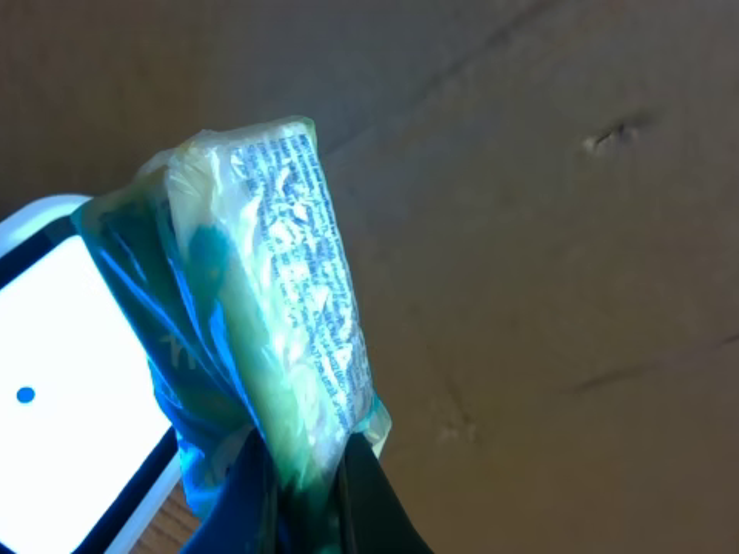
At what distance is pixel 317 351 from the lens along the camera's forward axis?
0.09 m

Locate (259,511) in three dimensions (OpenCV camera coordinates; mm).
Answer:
(-14, 29, 61)

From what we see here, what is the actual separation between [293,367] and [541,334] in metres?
0.16

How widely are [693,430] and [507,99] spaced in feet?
0.56

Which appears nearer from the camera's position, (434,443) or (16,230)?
(16,230)

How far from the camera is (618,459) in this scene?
9.65 inches

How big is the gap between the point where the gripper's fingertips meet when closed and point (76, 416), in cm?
7.8

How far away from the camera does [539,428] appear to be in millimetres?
241

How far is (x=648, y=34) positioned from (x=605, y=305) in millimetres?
96

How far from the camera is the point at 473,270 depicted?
20.0 centimetres

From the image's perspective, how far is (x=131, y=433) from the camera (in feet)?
0.45

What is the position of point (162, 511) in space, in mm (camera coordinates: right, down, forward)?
(-93, 105, 215)

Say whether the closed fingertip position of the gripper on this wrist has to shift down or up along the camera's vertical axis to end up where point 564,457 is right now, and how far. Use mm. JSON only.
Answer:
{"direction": "down", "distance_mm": 53}

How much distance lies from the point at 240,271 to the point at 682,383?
209mm

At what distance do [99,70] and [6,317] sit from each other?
10.3 centimetres

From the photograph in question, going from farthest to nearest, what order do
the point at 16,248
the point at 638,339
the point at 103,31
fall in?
the point at 638,339 > the point at 103,31 > the point at 16,248

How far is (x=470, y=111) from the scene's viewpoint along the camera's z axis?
0.17m

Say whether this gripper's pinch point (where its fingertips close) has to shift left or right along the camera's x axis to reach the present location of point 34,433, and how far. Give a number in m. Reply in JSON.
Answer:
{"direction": "left", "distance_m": 0.077}

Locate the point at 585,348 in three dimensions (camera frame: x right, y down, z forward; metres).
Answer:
(0.088, 0.029, 0.213)

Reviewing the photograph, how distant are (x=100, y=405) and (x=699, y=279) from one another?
20.5 cm

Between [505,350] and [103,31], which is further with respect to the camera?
[505,350]

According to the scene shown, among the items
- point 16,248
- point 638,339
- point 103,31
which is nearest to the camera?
point 16,248

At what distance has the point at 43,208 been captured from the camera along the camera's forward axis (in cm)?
13.2

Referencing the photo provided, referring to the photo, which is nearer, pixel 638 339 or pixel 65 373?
pixel 65 373

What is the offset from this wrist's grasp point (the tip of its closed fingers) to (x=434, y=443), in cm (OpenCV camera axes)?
(4.1, 5.0, 16.1)

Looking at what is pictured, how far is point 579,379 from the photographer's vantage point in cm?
22.2

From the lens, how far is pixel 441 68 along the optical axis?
6.38 inches
